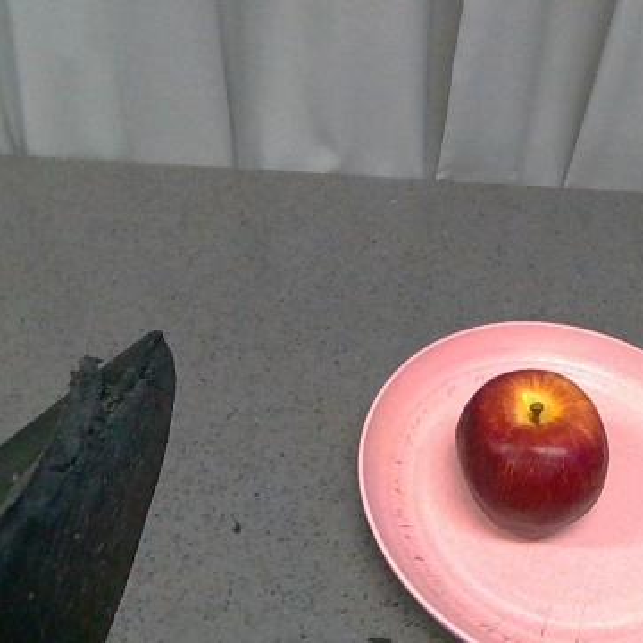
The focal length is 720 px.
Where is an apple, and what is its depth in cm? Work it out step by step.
Location: (531, 442)
Edges: (496, 376), (570, 523)
Size in pixels = sqrt((570 - 496)**2 + (523 - 376)**2) = 165 px
Actual size ~ 8.0 cm
Distance = focal length * actual size / size in pixels = 720 * 8.0 / 165 = 34.9 cm
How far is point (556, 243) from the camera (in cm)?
62.8
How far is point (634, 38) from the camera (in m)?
0.62
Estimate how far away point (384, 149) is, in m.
0.70
